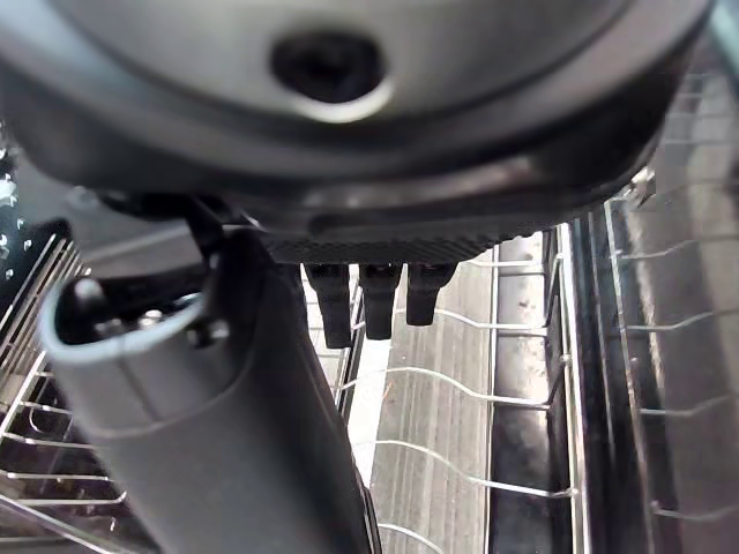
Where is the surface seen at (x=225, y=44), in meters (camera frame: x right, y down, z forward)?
(-0.016, -0.027, 0.038)

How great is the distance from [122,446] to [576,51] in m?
0.078

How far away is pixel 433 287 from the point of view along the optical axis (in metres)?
0.139

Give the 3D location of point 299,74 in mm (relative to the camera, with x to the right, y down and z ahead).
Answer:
(-8, -26, 41)

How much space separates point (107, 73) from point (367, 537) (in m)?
0.098

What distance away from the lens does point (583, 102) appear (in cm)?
4.6

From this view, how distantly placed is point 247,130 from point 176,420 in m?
0.040

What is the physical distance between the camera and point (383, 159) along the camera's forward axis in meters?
0.049

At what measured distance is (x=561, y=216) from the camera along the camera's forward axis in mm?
63

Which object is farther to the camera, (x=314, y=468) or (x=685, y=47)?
(x=314, y=468)

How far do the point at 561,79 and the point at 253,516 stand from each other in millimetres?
78

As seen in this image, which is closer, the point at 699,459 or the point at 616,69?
the point at 616,69

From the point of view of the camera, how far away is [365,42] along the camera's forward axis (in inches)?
1.54

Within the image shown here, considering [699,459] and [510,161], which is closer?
[510,161]

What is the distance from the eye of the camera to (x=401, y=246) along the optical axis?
0.088m

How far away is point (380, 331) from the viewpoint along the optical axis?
0.522ft

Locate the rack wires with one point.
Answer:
(462,405)

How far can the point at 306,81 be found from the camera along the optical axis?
0.042m
